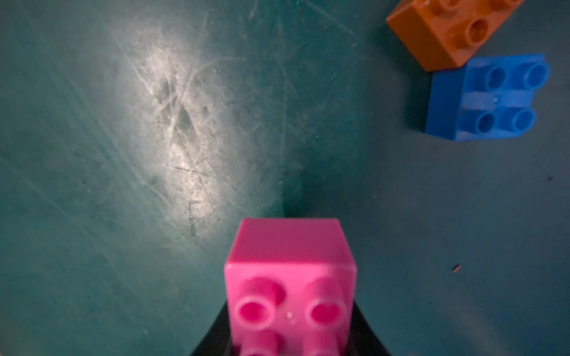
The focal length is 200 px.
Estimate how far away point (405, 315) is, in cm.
14.5
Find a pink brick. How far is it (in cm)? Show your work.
Pixel: (289, 271)
Opposite edges: (226, 287), (354, 287)
Apparent size = 354 - 226 = 128 px
Physical size: about 4.0 cm
Depth = focal length * physical size / apparent size = 200 * 4.0 / 128 = 6.2 cm
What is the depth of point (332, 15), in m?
0.088
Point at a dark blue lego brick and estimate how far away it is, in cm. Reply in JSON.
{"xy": [481, 94], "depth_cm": 8.6}
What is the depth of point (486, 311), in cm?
14.9
